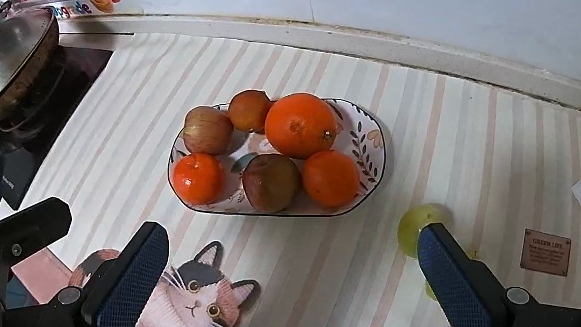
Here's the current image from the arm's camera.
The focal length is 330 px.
Give an estimate of the distance between the floral oval plate seen at (x=361, y=136) and the brown card seen at (x=546, y=253). Answer in a sentence.
Answer:
I get 283 mm.
Measure the width of the brown rough fruit seen at (x=271, y=177) from the image. Tell me briefly.
Answer:
Something like 60 mm.
Report the depth value at the brown rough fruit seen at (x=271, y=177). Tell me briefly.
Answer:
Maybe 344 mm.
What distance is the floral oval plate from the camera at? Tell me briefly.
Answer:
About 409 mm.
